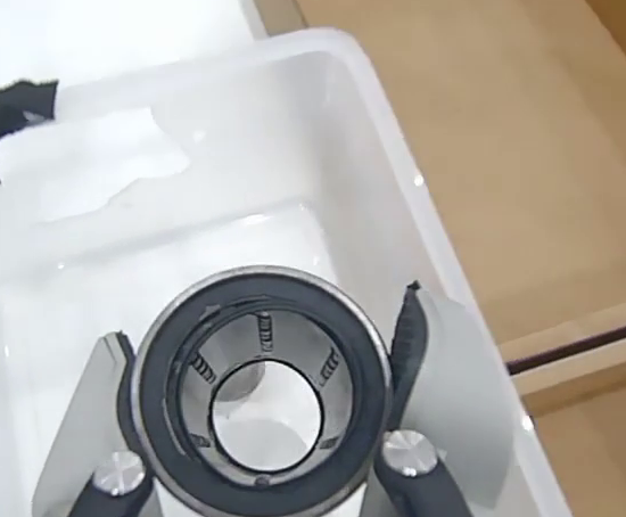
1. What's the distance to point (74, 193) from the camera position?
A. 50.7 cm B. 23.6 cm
B.
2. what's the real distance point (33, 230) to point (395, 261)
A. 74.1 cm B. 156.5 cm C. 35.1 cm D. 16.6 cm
D.
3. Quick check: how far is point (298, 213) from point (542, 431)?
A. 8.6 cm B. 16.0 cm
B.
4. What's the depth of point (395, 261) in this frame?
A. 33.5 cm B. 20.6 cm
B.
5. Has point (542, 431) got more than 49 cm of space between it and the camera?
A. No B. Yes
A.
